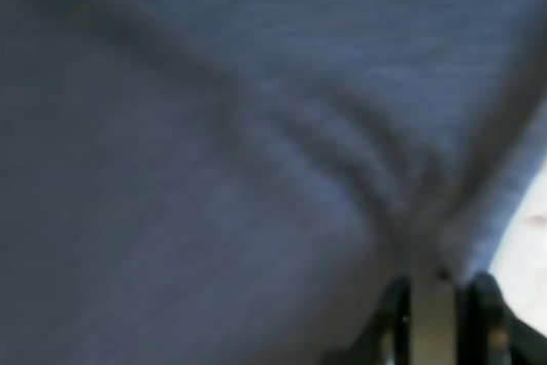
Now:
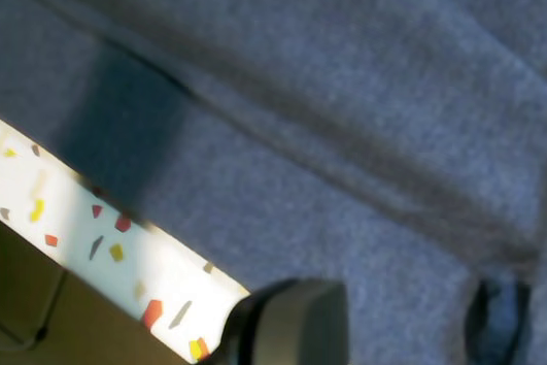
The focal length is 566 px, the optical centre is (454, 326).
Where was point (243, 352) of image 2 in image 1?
on the gripper
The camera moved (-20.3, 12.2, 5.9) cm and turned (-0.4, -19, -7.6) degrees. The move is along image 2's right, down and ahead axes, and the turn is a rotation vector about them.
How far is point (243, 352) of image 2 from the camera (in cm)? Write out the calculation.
Match in image 1: it moves with the camera, so can't triangulate
Estimated depth ≈ 8.3 cm
